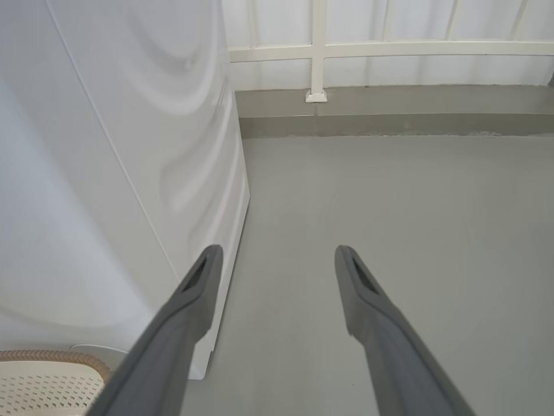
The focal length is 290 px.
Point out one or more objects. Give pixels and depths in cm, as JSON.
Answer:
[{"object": "pale railing", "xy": [315, 52], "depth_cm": 81.8}]

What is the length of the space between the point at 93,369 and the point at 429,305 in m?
0.484

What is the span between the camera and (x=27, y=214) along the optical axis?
17.2 centimetres

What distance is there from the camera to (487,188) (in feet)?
2.174

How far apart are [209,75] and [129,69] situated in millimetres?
183

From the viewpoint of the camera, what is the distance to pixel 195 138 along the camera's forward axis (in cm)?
33.7

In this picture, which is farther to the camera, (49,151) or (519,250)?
(519,250)

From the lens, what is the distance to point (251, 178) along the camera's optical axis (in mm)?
754

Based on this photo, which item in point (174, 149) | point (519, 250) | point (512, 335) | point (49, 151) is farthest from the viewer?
point (519, 250)

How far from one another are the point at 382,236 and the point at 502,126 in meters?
0.585

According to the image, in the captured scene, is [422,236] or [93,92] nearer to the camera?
[93,92]

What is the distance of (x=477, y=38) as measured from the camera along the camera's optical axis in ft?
2.766

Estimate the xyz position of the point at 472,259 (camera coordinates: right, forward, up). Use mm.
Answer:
(361, 528, -95)

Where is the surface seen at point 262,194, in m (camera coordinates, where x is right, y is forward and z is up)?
(-0.037, 0.698, 0.033)

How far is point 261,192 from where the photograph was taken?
701 mm

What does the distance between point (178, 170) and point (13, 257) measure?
15.5 centimetres

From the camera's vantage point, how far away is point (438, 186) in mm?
678

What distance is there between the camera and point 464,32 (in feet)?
2.763
